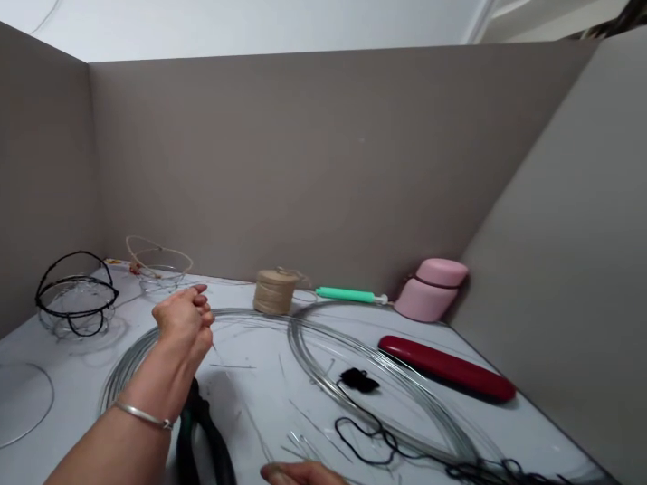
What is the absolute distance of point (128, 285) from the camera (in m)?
0.567

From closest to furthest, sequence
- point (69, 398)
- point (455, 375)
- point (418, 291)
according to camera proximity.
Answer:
point (69, 398) < point (455, 375) < point (418, 291)

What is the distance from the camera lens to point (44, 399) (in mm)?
257

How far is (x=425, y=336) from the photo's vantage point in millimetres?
705

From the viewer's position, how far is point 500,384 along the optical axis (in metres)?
0.569

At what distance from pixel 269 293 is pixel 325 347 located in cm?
15.0

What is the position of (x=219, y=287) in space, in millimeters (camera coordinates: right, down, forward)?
(-230, 144, 669)

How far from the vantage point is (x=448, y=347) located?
692 mm

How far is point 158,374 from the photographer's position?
0.762ft

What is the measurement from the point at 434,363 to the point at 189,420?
40.3cm

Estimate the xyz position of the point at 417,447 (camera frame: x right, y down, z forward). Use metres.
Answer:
(0.093, 0.310, 0.416)

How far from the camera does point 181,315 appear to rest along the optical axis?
0.928 feet

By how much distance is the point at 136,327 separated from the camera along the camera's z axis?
0.450 m

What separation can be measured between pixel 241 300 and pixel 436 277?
382mm

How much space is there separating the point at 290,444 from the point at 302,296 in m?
0.402

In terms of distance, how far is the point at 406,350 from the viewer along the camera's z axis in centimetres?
60.3

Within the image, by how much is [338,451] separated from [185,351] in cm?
25.0

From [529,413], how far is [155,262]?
2.217 ft

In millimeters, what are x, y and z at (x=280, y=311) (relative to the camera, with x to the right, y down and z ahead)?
(-82, 186, 617)

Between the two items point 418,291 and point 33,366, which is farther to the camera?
point 418,291

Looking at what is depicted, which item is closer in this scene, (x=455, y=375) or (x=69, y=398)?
(x=69, y=398)

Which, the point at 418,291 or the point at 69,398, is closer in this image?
the point at 69,398

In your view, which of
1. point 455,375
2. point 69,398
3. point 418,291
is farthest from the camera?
point 418,291
